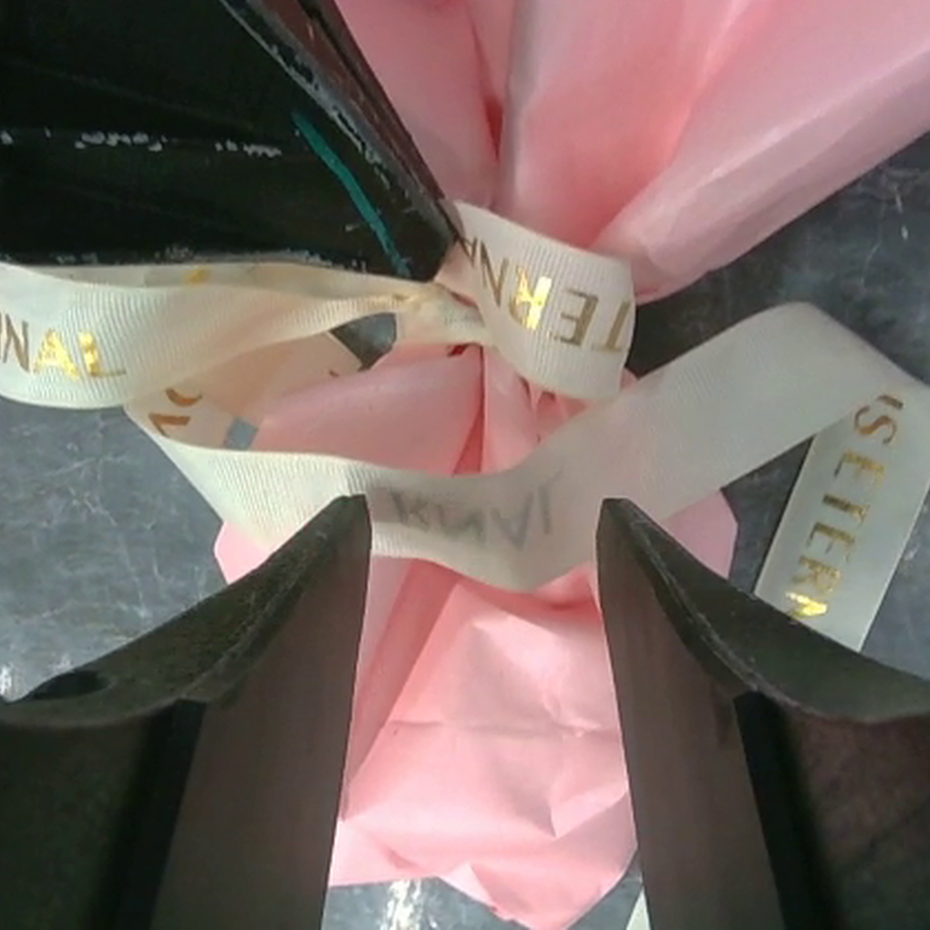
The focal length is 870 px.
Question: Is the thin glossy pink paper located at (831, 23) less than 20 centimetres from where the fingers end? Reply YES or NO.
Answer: YES

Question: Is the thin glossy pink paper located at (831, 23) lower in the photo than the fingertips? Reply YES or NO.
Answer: NO

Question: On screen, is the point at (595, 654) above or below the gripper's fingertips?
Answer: below

